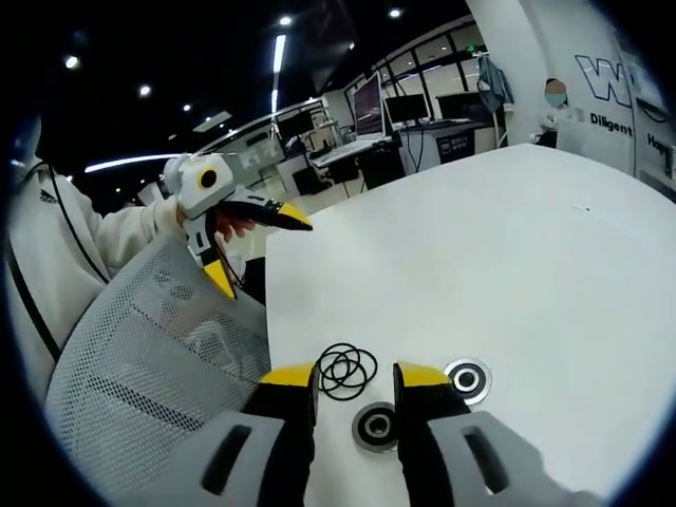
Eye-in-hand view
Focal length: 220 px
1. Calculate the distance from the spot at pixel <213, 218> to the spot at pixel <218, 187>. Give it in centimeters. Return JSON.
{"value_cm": 5.0}
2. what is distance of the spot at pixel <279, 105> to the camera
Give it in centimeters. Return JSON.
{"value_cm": 408.7}
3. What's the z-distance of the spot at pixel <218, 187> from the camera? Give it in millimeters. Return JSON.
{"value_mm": 234}
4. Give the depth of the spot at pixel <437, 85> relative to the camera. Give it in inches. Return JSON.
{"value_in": 109.0}
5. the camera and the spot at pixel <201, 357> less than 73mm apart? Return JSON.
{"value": false}
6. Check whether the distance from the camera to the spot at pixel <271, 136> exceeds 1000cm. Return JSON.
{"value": false}
